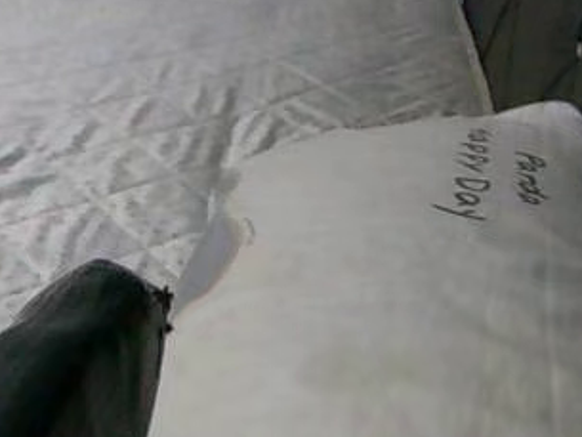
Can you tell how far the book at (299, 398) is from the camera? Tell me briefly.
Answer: I don't see any book in this image.
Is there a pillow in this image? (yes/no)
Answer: Yes.
